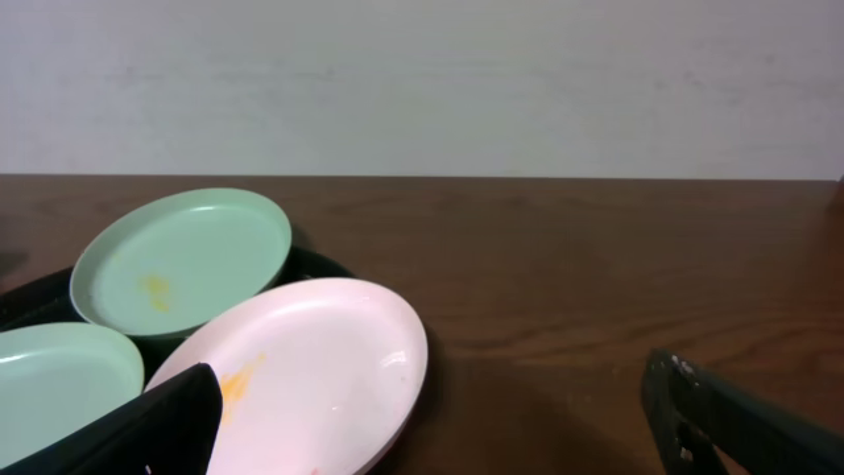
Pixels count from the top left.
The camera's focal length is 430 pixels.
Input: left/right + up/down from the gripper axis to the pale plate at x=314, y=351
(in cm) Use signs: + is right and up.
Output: -7.4, -12.9
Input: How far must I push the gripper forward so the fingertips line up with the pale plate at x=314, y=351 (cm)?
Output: 16.9
